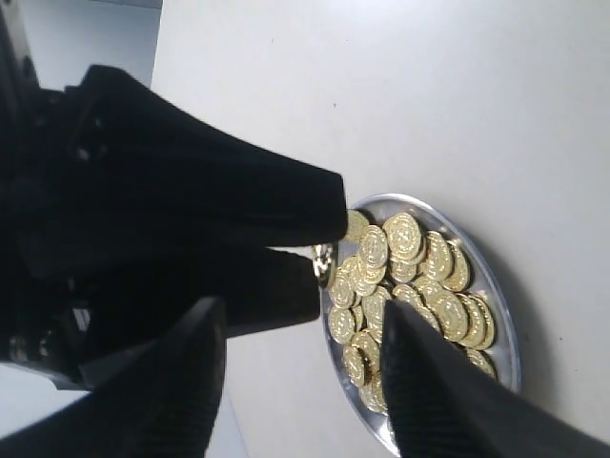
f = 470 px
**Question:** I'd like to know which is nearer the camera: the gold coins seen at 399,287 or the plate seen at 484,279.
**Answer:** Checking the gold coins seen at 399,287 against the plate seen at 484,279, the one with less depth is the plate.

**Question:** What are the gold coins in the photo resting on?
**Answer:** Most of the gold coins are lying on a round silver-coloured plate.

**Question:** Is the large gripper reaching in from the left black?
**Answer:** Yes, the gripper on the left is black.

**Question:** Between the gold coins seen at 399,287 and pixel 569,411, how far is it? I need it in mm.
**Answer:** The segment joining pixel 569,411 and the gold coins seen at 399,287 has a length of 136 mm.

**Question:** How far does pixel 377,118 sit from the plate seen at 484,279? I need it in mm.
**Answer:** The estimated distance from pixel 377,118 to the plate seen at 484,279 is 152 mm.

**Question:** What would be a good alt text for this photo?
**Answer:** A black robotic gripper holds a gold coin above a metal plate of similar coins on a pale surface.

